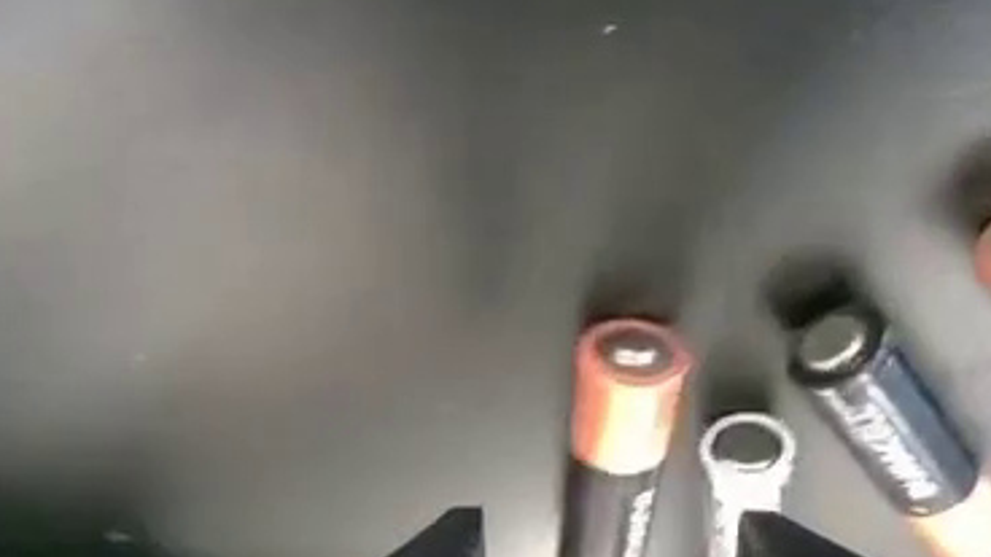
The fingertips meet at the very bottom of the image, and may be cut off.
<question>Vertically, in the tool's frame, how far is it from the tool tip's line to the dark copper-ended battery near (609, 461)?</question>
<answer>up 0.1 in</answer>
<question>How far past the fingertips, in the pointing direction, is the dark copper-ended battery near (609, 461)?</question>
<answer>approximately 0.8 in</answer>
